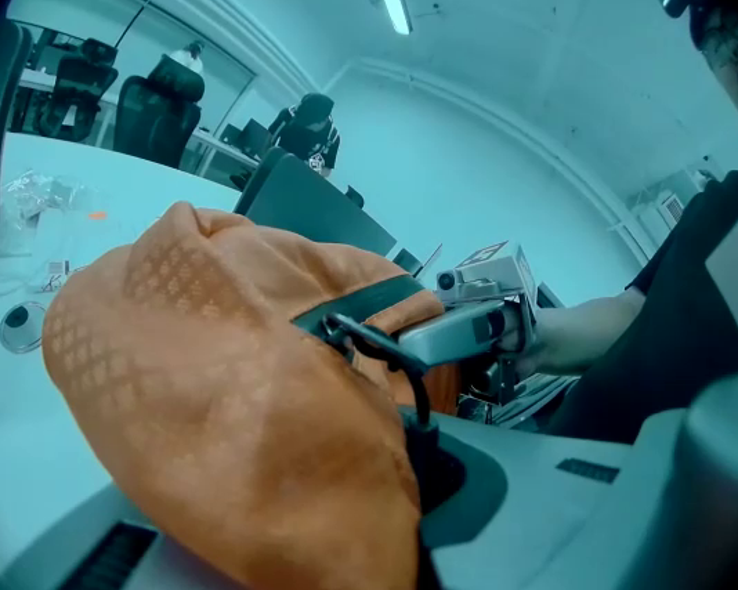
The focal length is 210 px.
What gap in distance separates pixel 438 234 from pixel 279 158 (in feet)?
7.284

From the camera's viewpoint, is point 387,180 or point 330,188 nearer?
point 330,188

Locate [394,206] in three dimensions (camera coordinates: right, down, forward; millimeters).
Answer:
(309, -1068, 2405)

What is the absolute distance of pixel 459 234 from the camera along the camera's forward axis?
7.182ft

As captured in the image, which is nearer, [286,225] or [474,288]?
[474,288]

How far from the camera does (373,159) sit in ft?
7.989

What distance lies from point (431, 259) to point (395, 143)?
5.973ft

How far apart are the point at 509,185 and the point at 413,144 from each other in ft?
4.037

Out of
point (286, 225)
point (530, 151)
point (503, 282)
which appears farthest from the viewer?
point (530, 151)

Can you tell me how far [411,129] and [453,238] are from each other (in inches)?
60.04

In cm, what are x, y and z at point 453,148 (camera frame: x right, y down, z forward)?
(100.8, -174.2, 210.3)

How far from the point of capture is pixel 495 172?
198.0 centimetres

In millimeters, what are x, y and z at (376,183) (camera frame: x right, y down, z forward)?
(99, -1408, 2451)

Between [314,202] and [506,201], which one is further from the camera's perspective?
[506,201]

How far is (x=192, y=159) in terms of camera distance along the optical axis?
2142 millimetres

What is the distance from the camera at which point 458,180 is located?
2.132m

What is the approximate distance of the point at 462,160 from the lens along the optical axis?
2091 millimetres

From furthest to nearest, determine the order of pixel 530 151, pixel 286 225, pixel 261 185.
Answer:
pixel 530 151 → pixel 286 225 → pixel 261 185

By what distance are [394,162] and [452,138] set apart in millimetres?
766

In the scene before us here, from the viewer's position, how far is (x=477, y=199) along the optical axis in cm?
208.4

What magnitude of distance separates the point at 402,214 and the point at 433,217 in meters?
0.357

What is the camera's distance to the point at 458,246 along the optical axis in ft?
7.236

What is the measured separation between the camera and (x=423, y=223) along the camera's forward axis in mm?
2309
